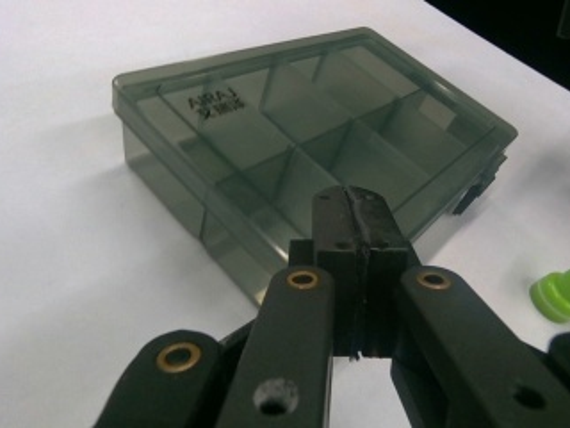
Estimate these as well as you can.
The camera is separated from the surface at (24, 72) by 222 mm.
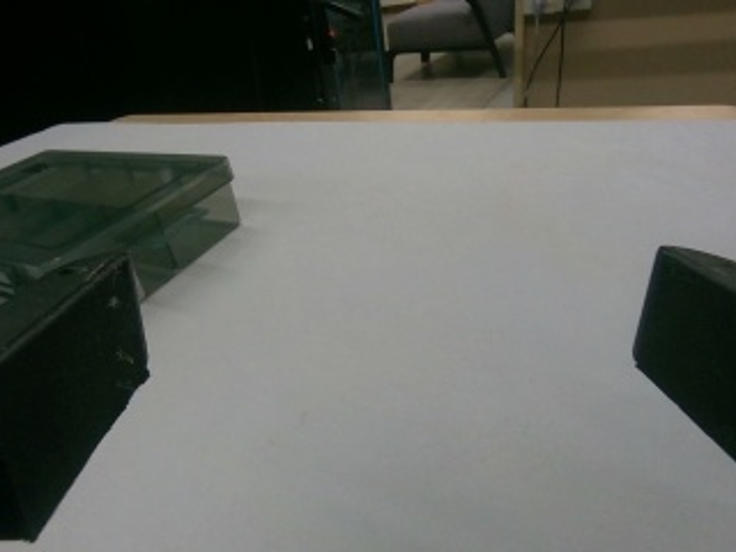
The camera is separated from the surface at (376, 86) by 2055 mm.
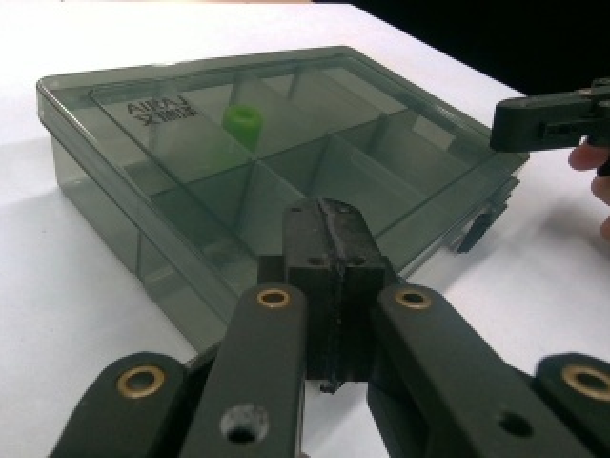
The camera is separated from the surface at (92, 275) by 143 mm.
